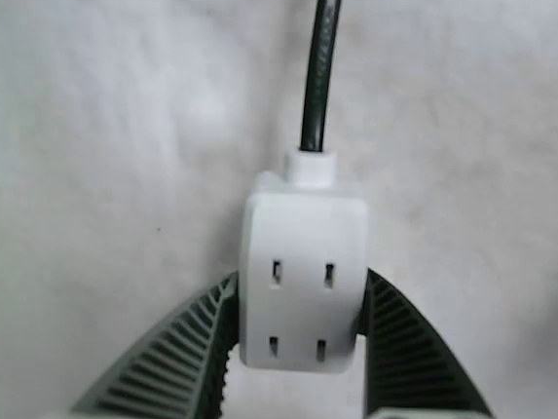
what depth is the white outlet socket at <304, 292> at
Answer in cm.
10.1 cm.
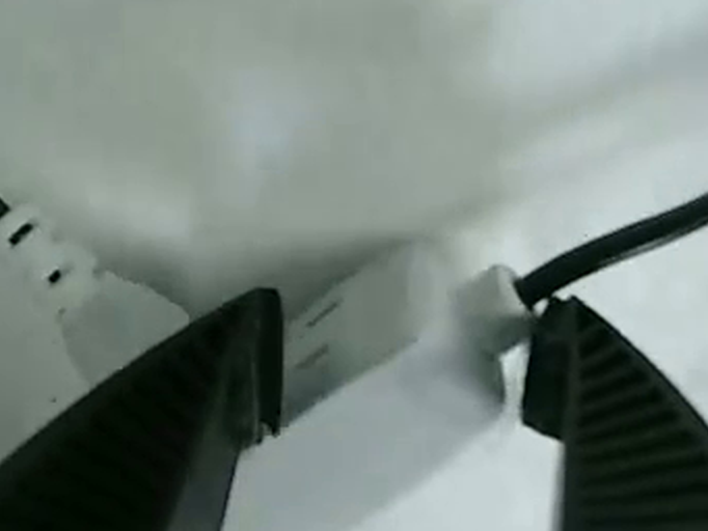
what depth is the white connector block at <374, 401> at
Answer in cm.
12.9 cm.
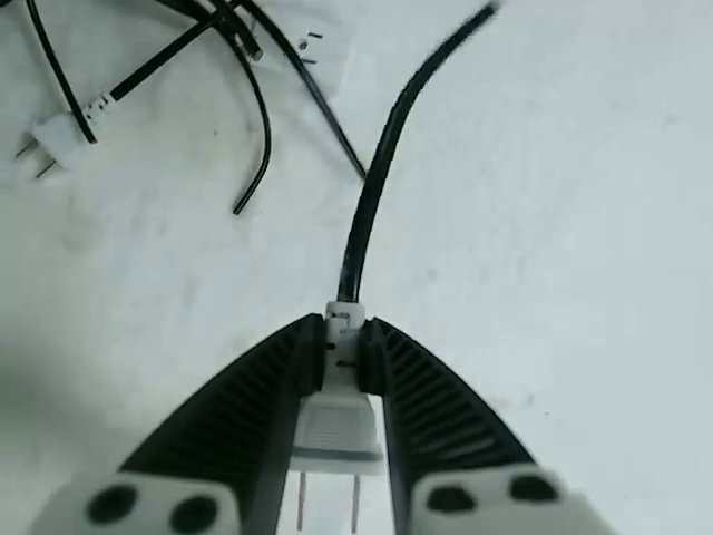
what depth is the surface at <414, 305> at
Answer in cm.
28.2 cm.
